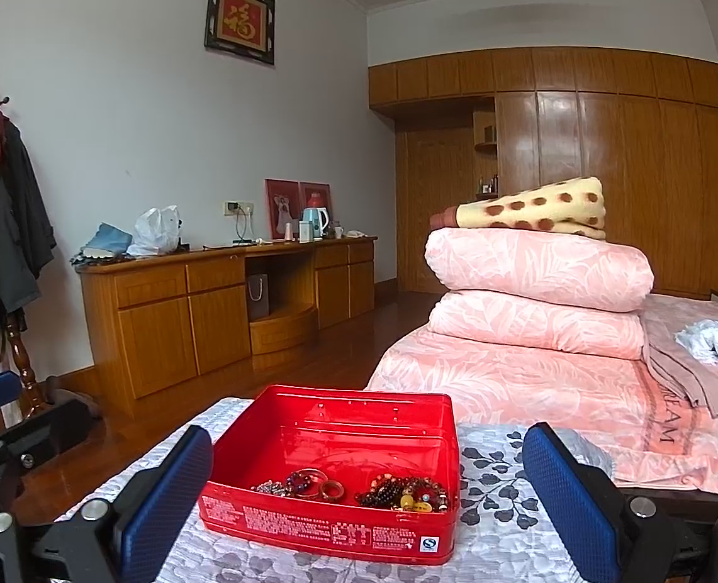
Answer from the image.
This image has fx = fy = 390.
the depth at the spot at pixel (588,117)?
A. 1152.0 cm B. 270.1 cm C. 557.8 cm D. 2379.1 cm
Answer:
B
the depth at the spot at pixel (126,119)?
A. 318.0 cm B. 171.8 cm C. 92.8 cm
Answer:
B
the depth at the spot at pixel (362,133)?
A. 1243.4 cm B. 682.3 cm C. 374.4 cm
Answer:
C
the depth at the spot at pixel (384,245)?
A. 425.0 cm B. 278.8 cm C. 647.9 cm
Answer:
A
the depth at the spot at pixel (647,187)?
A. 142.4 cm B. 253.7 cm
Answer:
B
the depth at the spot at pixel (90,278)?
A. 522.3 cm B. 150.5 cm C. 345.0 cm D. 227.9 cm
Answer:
B
